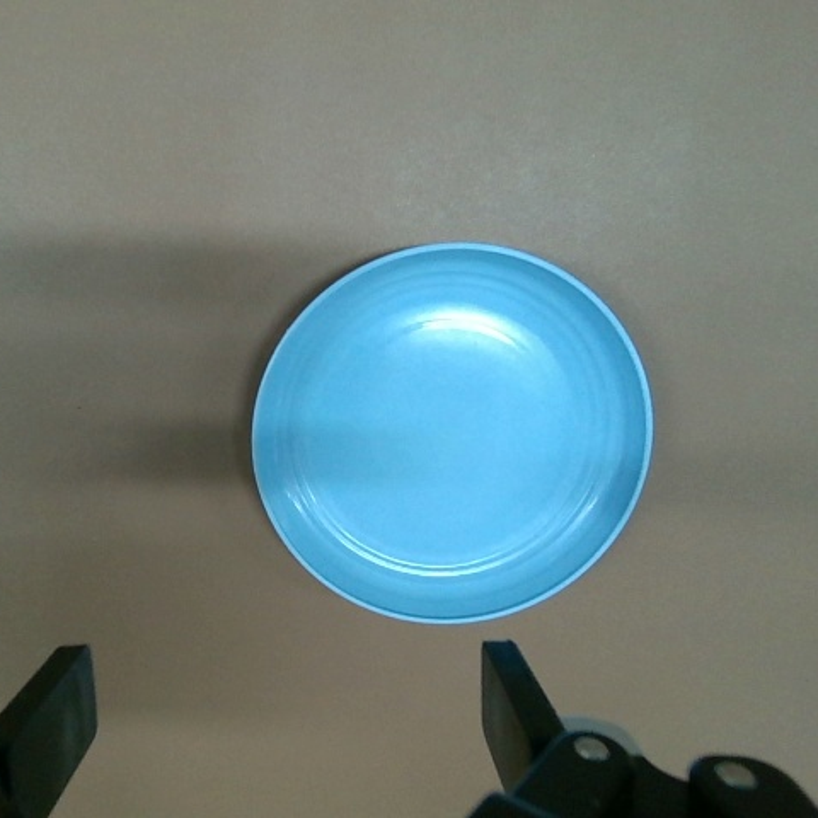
How far to the side of the end effector does the blue plate @ [452, 413] lie? Use a full sentence.
=> Measured sideways from the fingers, the position of the blue plate @ [452, 413] is 74 millimetres right.
The blue plate @ [452, 413]: does the gripper go up or down in its camera picture to point straight at it? Use a full sentence.
=> From the wrist cam's viewpoint, getting the tool on the blue plate @ [452, 413] means going up.
How far does the TCP still need to travel forward to reach the level of the blue plate @ [452, 413]? Use a full sentence.
=> The approach-axis offset between the TCP and the blue plate @ [452, 413] is 181 millimetres.
